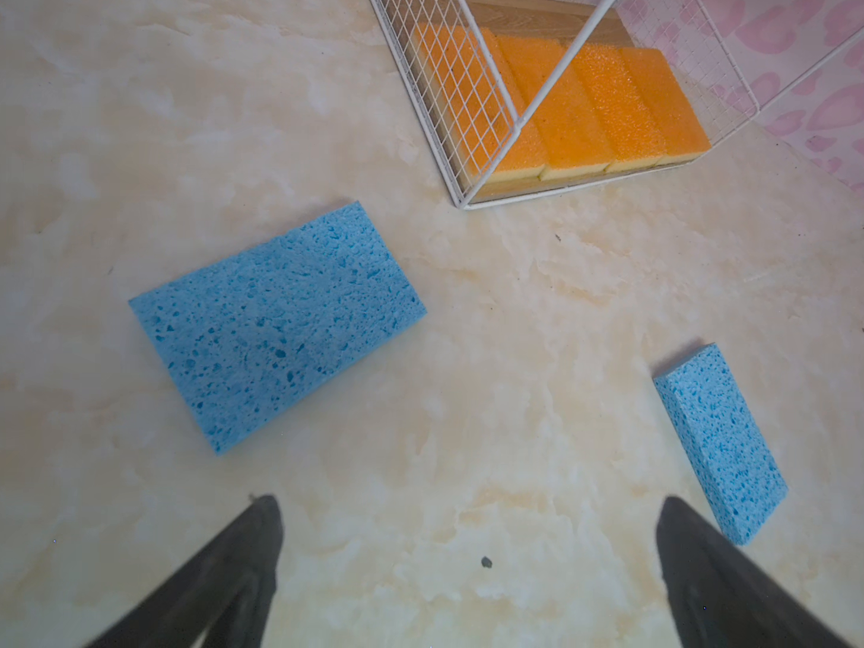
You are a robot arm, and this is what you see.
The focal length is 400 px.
Q1. Right or left: which way to slide the gripper toward the blue sponge located at [269, 320]?
A1. left

Q2. How far must I push the gripper forward so the fingertips line up with the blue sponge located at [269, 320]? Use mm.
A2. 110

